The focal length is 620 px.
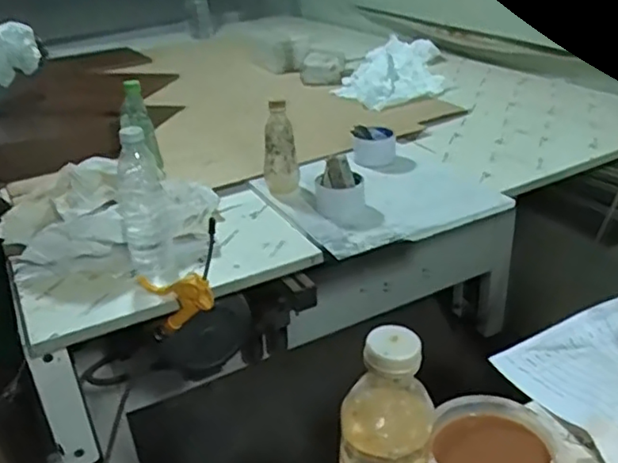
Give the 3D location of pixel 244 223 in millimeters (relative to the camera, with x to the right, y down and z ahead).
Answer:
(-112, -14, 1085)

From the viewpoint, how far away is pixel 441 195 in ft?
3.614

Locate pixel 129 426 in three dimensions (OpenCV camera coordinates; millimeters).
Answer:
(-423, 459, 1471)

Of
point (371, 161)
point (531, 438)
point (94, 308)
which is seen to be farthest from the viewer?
point (371, 161)

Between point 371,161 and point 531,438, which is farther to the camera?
point 371,161

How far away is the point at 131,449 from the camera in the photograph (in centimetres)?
150.6

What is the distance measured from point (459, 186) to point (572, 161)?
0.249 m

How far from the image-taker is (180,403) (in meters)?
1.577

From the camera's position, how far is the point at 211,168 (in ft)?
4.653

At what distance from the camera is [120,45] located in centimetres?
262.6

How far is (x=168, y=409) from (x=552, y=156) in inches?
41.90

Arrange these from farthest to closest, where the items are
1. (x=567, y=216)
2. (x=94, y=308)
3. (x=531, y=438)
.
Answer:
(x=567, y=216), (x=94, y=308), (x=531, y=438)

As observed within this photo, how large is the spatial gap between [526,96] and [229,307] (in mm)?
1016

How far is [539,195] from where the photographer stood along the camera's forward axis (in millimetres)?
1672

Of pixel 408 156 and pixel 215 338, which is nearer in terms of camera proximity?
pixel 215 338

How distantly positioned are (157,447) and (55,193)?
0.822m

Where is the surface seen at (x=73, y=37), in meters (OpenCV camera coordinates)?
(-0.935, -0.769, 2.474)

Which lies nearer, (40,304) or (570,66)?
(40,304)

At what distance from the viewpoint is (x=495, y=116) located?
1471 mm

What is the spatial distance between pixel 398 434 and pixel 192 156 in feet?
3.472

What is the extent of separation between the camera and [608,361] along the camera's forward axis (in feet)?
2.380

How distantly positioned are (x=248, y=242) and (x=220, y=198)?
151 millimetres

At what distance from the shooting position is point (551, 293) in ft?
5.639
